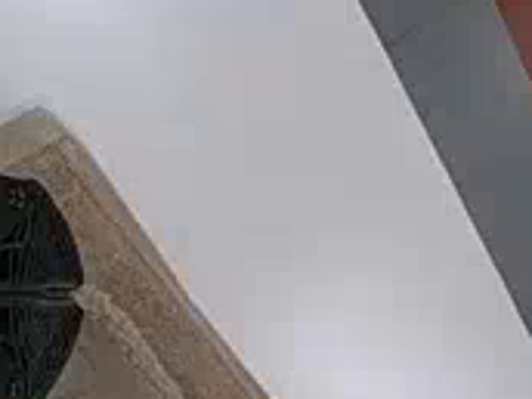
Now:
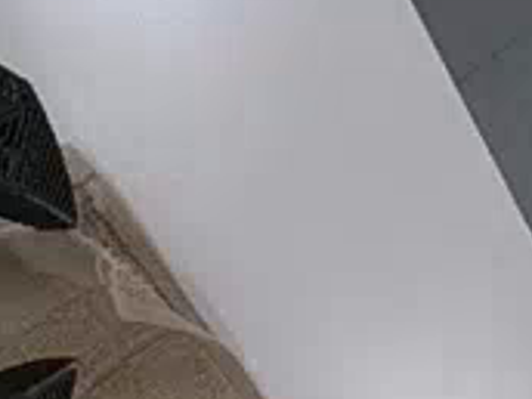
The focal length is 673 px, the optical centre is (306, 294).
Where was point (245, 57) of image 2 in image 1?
[192, 25]
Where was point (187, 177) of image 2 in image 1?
[142, 140]
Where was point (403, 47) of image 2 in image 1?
[337, 17]
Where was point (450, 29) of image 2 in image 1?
out of view
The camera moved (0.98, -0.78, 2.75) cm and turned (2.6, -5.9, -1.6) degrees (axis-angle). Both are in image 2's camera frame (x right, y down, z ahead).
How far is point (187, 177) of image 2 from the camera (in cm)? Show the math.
Match in image 1: (142, 140)
Lens distortion: small
Without the rotation = (142, 140) rotated by (-2.6, 5.9, 1.6) degrees = (219, 171)
Shift in x = 219 - 187 = 32 px
Pixels from centre = 219 - 306 = -87 px
Depth = (focal length · move right - pixels from centre · move ahead) / shift = (673 · 0.98 - (-87) · 2.75) / 32 = (659.54 - (-239.25)) / 32 = 898.79 / 32 = 28.1 cm
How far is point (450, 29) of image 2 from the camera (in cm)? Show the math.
Match in image 1: out of view, so can't triangulate
Depth by eye ≈ 156.3 cm
